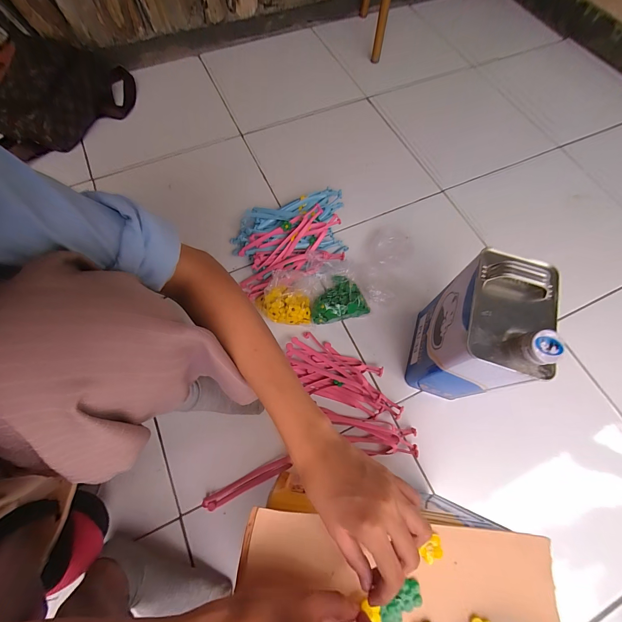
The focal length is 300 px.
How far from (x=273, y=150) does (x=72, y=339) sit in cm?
85.9

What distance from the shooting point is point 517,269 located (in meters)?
0.380

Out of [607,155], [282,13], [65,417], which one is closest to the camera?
[65,417]

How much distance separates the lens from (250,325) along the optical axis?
283mm

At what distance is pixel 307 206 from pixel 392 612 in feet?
2.050

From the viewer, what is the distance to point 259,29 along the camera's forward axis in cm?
87.7

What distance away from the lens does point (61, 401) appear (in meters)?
0.146

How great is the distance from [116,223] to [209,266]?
86 millimetres

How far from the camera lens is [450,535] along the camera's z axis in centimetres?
28.2

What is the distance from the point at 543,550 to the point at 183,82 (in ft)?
3.744

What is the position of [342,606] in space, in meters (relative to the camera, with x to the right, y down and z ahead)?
(0.026, 0.243, 0.243)

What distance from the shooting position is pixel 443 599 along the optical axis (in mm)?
263

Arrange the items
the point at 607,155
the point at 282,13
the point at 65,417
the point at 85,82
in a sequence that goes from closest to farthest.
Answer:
1. the point at 65,417
2. the point at 85,82
3. the point at 607,155
4. the point at 282,13

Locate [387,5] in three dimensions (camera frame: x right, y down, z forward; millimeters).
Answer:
(215, -861, 833)

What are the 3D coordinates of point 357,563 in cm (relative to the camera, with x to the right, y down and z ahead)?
(3.7, 20.4, 23.9)

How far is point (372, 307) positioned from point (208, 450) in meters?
0.416

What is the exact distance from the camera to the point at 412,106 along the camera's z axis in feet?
3.024

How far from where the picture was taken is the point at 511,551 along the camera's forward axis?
275mm

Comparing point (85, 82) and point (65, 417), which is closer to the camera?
point (65, 417)

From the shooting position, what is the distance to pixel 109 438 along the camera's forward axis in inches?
6.97

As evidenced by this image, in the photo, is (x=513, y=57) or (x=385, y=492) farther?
(x=513, y=57)

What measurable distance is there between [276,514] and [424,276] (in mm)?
681

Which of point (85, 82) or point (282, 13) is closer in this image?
point (85, 82)
